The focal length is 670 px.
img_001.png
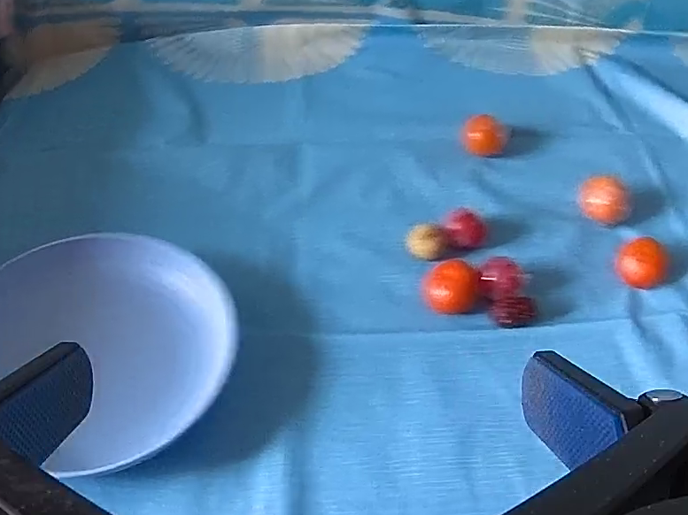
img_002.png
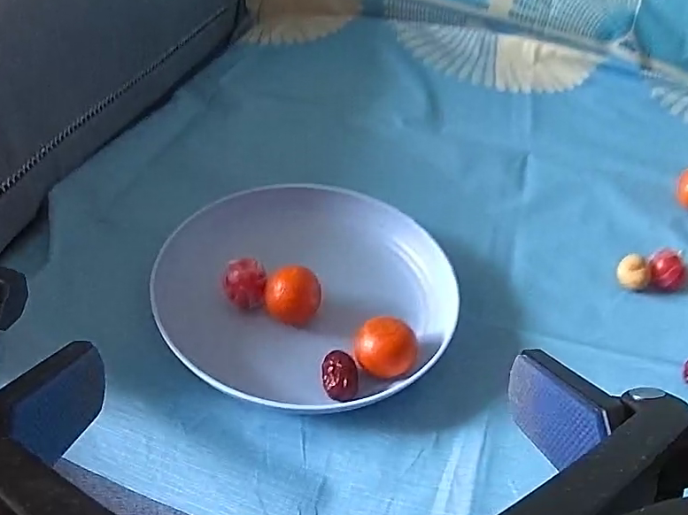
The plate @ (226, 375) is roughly 7.8in across.
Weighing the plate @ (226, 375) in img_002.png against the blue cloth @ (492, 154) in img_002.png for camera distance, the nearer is the plate.
